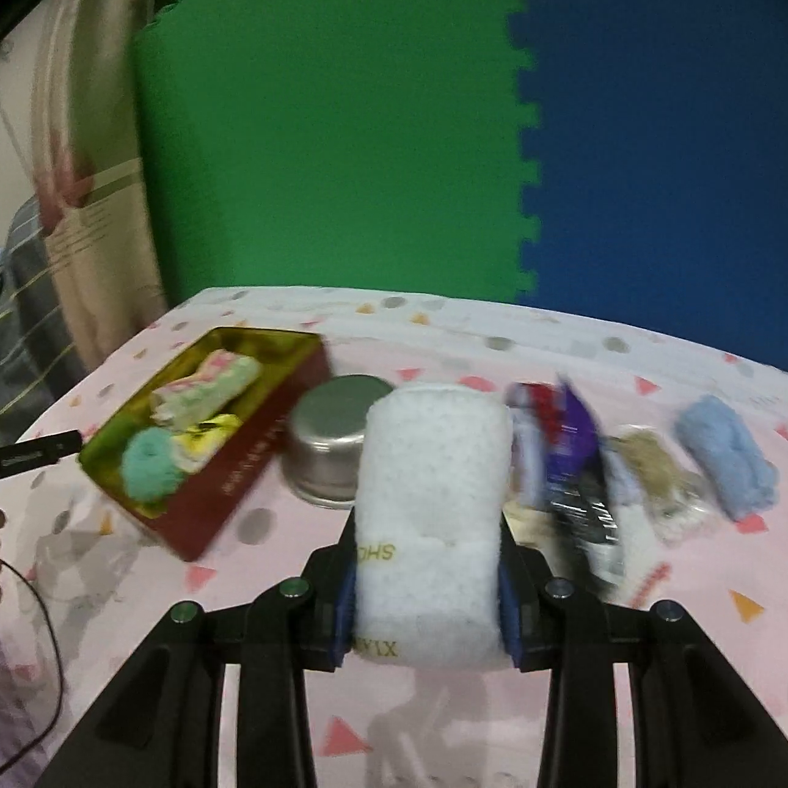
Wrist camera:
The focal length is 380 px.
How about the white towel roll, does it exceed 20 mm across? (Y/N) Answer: Y
